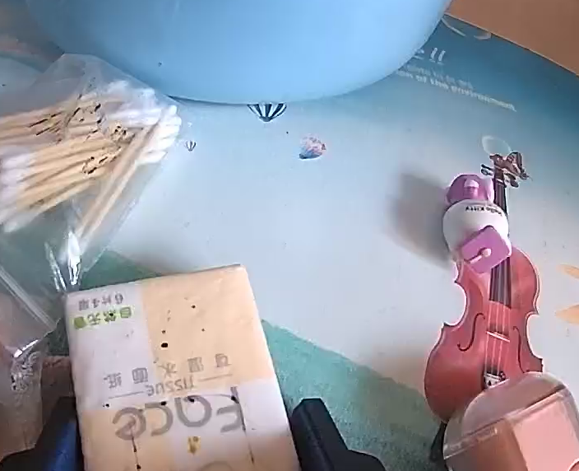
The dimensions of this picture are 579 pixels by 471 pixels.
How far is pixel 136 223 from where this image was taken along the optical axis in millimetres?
157

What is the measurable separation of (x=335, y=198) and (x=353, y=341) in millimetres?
54

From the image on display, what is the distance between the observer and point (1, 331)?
107mm

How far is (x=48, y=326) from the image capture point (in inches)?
4.47

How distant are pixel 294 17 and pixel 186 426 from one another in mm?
119

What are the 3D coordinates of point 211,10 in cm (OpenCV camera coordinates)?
(-2.0, -6.7, 13.8)

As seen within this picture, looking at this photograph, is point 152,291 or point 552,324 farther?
point 552,324

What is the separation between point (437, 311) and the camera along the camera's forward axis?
0.155 metres

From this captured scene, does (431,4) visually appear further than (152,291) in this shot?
Yes

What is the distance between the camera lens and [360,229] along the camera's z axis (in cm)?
17.0

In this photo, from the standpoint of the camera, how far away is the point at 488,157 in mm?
206

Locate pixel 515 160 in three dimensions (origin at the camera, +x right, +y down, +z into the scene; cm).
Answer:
(10.2, -3.4, 20.9)

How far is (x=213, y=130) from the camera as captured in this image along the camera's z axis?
187 millimetres

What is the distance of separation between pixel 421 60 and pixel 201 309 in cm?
18.9

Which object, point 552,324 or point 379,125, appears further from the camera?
point 379,125

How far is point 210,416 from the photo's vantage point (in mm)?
101

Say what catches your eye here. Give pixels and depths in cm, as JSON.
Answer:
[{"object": "round table", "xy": [353, 223], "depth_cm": 17.1}, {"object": "yellow tissue pack", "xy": [180, 396], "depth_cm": 10.3}, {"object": "pink capped container", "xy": [525, 454], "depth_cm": 10.4}]

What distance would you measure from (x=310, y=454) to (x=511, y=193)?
0.146m
